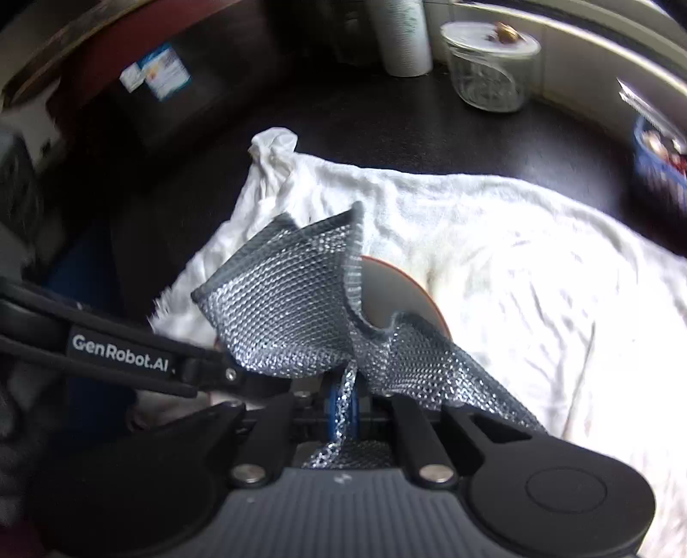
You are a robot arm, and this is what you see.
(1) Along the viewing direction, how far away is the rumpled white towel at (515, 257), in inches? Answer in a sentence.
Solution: In camera coordinates, the rumpled white towel at (515, 257) has a depth of 7.7 inches.
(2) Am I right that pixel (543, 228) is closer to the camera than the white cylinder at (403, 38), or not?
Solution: yes
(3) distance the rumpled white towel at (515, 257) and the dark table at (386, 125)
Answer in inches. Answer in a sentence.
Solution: The straight-line distance between the rumpled white towel at (515, 257) and the dark table at (386, 125) is 8.0 inches.
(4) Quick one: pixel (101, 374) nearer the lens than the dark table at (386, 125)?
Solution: yes
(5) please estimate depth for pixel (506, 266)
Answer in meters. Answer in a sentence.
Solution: Pixel (506, 266) has a depth from the camera of 0.196 meters.
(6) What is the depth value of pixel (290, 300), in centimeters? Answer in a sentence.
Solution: Pixel (290, 300) is at a depth of 13.3 centimeters.
